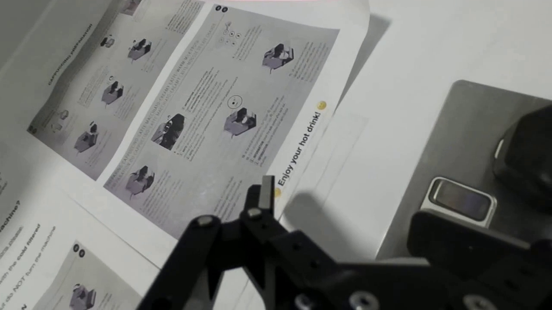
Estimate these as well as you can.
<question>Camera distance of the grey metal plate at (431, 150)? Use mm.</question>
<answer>161 millimetres</answer>
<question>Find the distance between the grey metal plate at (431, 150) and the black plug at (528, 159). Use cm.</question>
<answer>4.1 centimetres</answer>
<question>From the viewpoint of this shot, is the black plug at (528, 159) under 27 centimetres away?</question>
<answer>yes</answer>
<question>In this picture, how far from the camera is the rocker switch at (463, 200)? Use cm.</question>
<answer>14.9 centimetres</answer>
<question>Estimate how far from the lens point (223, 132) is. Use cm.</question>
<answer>20.8 centimetres</answer>
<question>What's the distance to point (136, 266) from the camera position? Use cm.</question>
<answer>19.6 centimetres</answer>
